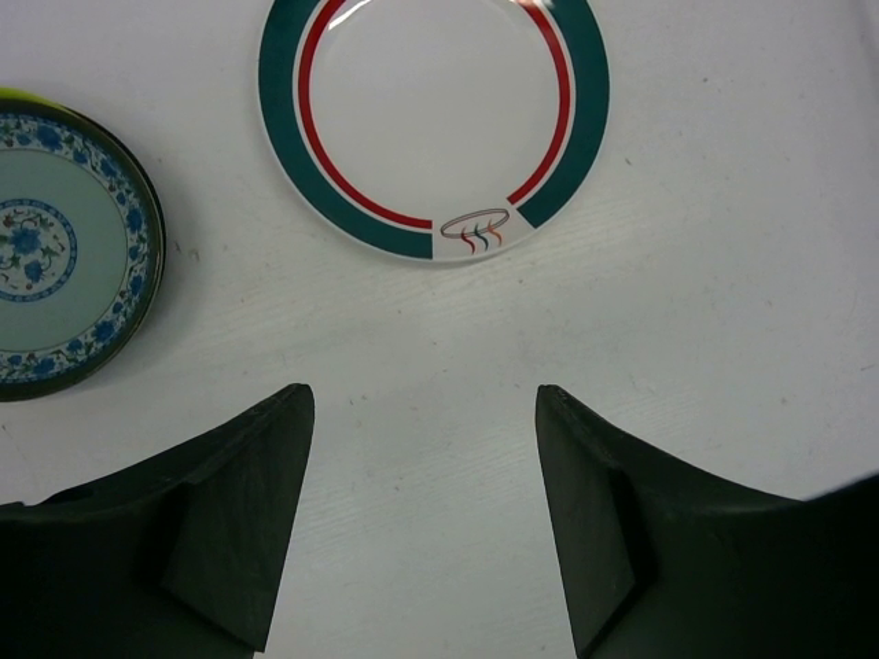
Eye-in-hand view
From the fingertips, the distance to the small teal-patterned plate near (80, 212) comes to 23.7cm.
